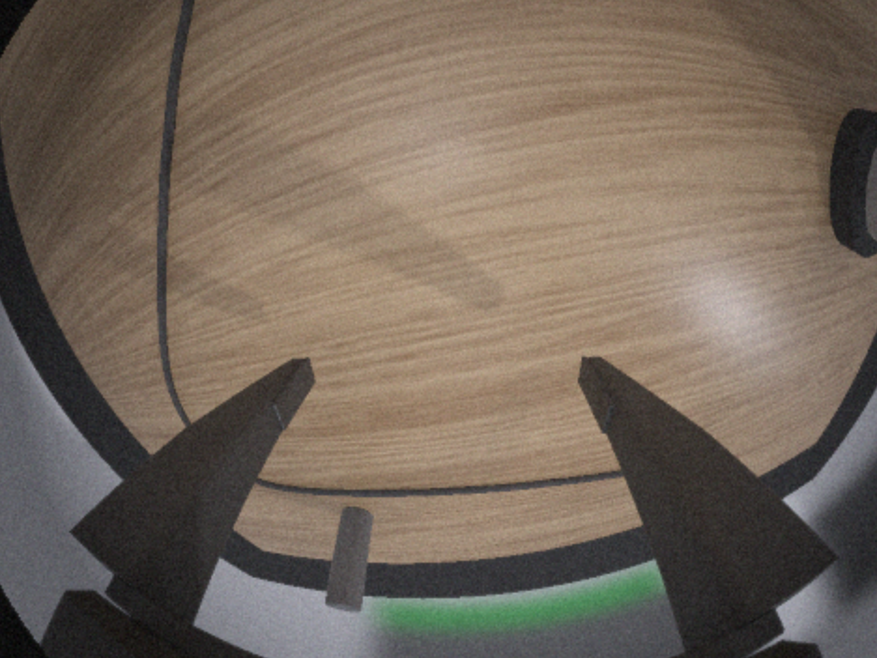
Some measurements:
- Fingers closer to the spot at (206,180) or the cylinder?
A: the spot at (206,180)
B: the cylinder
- A: the spot at (206,180)
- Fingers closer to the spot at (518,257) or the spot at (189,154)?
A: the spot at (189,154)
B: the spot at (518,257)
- B: the spot at (518,257)
